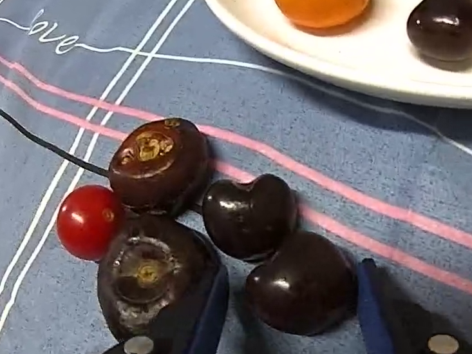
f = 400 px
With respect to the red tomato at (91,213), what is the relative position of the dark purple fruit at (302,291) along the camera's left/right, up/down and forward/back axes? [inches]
3.1 right, then 0.7 down, then 1.1 back
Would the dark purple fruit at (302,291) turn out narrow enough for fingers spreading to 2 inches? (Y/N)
Y
